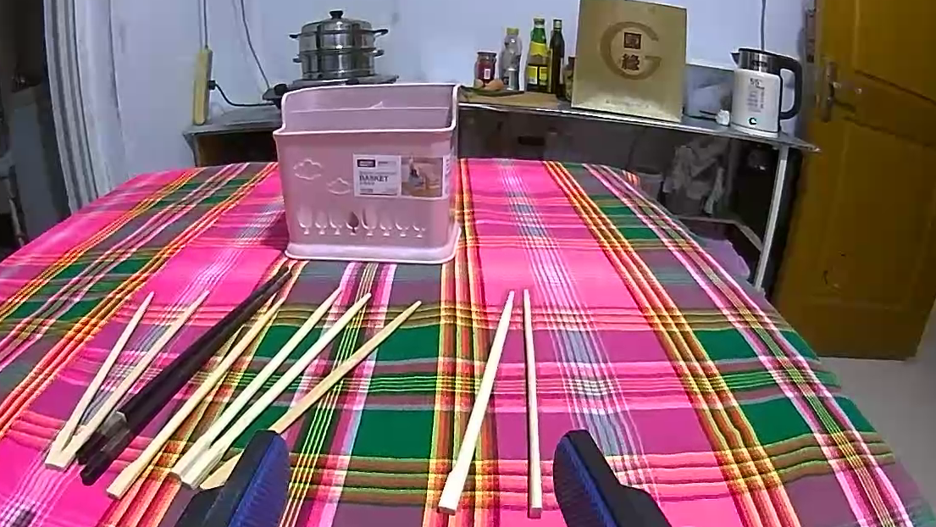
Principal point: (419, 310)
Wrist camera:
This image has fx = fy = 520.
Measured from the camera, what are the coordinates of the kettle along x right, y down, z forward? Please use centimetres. (89.1, -58.4, 106.2)
